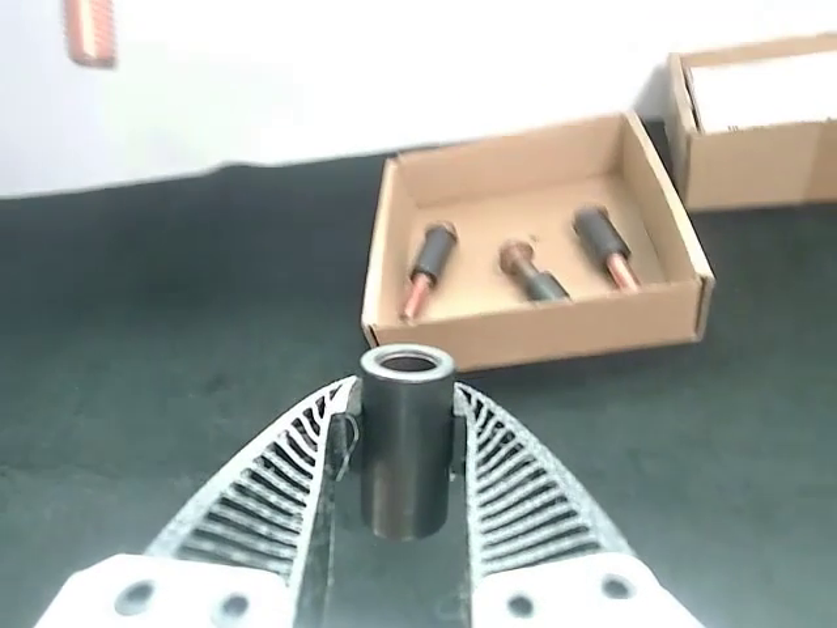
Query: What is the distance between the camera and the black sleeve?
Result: 0.121m.
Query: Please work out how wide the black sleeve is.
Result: 0.019m.
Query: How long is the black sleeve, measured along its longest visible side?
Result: 0.042m.
